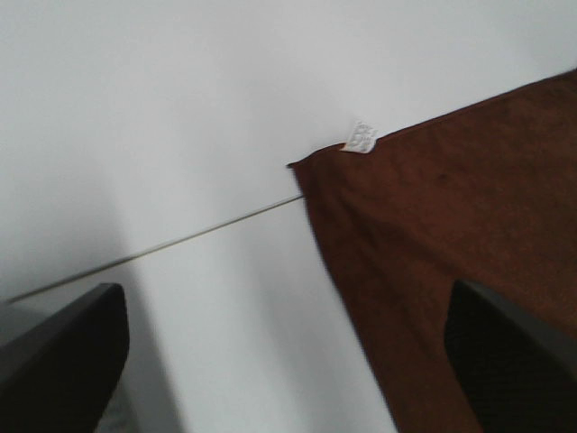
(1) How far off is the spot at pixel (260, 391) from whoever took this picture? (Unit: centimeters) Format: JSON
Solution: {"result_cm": 35.1}
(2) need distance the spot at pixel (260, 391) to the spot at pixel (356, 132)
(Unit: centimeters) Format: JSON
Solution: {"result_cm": 24.0}
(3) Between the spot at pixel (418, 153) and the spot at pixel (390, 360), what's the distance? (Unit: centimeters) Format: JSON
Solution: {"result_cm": 18.1}
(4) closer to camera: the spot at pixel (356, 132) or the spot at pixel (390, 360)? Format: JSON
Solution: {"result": "spot at pixel (390, 360)"}
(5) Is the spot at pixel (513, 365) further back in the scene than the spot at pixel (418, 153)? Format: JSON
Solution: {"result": false}
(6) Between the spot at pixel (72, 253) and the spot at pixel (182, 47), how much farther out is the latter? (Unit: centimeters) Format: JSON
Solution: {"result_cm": 6.7}
